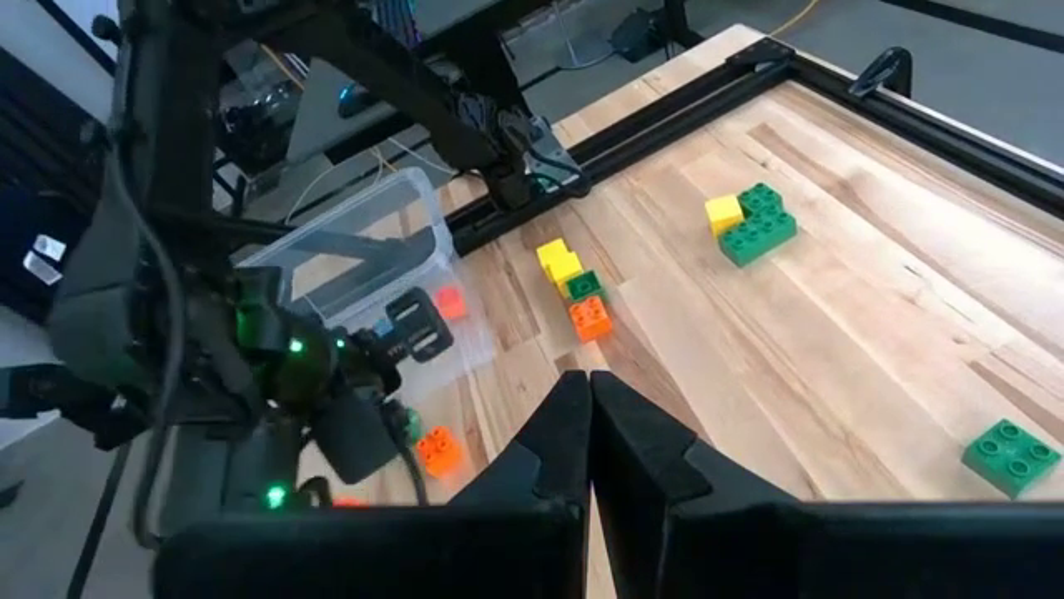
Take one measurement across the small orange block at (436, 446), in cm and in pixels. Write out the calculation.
Physical span ≈ 4.0 cm
Opposite edges: (429, 431), (449, 471)
Apparent span = √((449 - 429)² + (471 - 431)²) = 45 px
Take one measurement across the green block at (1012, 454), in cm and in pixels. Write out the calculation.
Physical span ≈ 3.6 cm
Opposite edges: (992, 485), (1026, 433)
Apparent span = √((1026 - 992)² + (485 - 433)²) = 62 px
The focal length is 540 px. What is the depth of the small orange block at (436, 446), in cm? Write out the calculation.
Depth = focal length · physical span / apparent span = 540 · 4.0 / 45 = 48.0 cm
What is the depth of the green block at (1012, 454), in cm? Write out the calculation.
Depth = focal length · physical span / apparent span = 540 · 3.6 / 62 = 31.4 cm
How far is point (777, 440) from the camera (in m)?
0.393
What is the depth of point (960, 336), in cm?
38.9
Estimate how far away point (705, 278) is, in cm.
51.6
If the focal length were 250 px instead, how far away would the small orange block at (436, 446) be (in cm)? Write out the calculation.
Depth = focal length · physical span / apparent span = 250 · 4.0 / 45 = 22.2 cm
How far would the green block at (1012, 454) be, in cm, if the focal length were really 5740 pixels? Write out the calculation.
Depth = focal length · physical span / apparent span = 5740 · 3.6 / 62 = 333.3 cm
